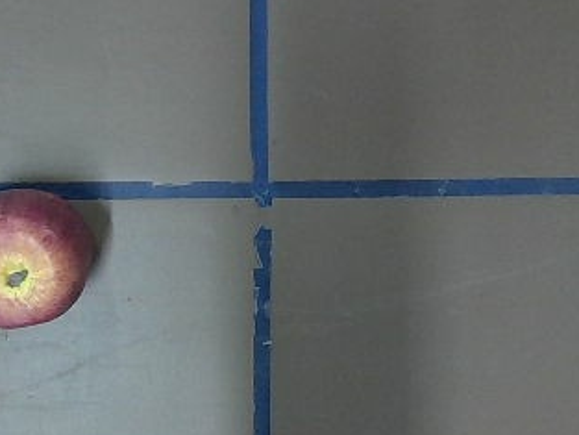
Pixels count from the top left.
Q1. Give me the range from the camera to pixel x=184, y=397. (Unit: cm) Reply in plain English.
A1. Close to 51.5 centimeters.

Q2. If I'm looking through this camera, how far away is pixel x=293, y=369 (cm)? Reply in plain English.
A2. Depth: 51.8 centimeters.

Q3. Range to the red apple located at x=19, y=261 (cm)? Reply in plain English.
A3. Depth: 43.3 centimeters.

